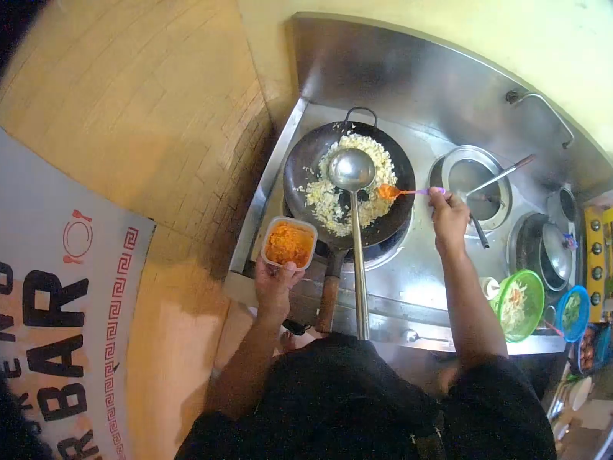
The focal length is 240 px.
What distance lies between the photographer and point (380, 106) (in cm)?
76.7

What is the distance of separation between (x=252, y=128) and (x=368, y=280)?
789 mm

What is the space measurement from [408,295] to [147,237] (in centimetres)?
78.2

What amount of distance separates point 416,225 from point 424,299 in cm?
22.5

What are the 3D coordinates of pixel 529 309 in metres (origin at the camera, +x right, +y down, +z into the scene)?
(0.722, 0.270, 0.479)

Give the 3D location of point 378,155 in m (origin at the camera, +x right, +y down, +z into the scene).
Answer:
(0.205, -0.216, 0.638)

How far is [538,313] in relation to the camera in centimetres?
44.3

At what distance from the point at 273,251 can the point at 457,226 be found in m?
0.35

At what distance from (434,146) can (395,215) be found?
358 mm

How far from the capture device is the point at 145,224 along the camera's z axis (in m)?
0.56

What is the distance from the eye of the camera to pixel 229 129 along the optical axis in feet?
2.68

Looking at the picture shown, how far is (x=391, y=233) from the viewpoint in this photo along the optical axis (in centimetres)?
58.7

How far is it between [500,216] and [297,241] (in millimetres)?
660

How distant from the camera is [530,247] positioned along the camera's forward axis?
1.787 ft

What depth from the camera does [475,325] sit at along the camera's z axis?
29.8 centimetres

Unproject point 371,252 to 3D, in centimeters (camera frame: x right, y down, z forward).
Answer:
(16.6, 5.9, 59.2)

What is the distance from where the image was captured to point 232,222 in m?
1.07

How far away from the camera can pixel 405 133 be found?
0.76 m
